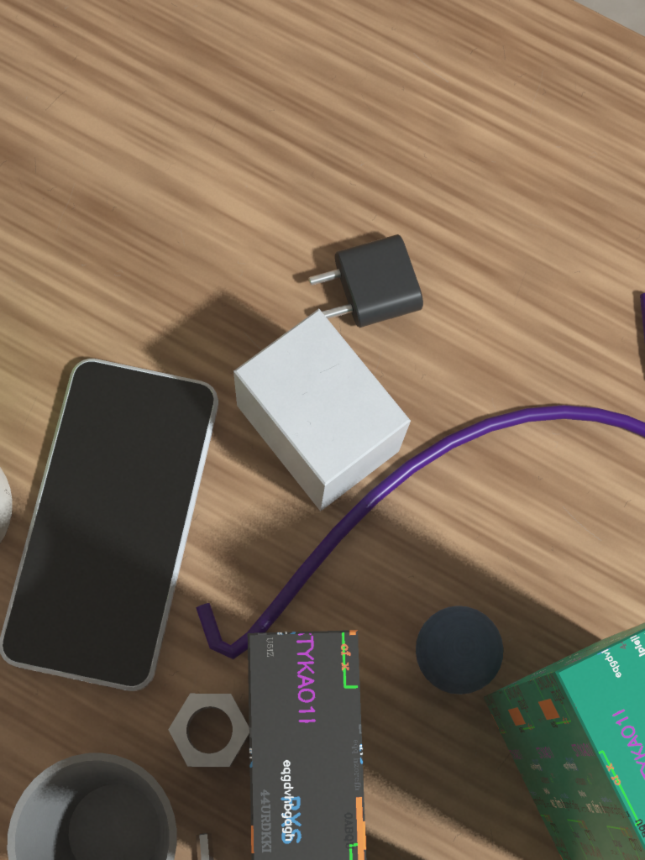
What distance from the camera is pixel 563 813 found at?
22.18 inches

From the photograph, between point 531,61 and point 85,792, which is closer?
point 85,792

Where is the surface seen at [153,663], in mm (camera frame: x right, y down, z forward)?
(-78, 107, 621)

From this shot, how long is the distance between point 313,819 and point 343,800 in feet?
0.04

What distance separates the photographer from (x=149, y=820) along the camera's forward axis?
23.92 inches

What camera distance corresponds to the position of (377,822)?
615 millimetres

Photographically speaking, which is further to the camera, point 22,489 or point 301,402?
point 22,489

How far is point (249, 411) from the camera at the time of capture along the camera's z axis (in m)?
0.64

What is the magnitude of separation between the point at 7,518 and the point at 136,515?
2.36 inches

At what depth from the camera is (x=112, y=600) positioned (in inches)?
24.68

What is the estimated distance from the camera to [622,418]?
658 millimetres

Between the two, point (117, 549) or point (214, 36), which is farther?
point (214, 36)

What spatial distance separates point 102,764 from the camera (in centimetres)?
55.2

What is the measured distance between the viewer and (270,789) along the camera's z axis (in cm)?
44.5

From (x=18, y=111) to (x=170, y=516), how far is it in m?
0.23

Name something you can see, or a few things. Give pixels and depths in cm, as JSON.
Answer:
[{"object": "phone", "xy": [110, 526], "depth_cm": 63.6}, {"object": "nut", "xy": [185, 721], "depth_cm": 60.6}]

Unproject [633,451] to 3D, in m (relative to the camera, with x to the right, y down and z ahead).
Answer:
(0.153, 0.011, 0.662)

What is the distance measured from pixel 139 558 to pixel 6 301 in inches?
5.81
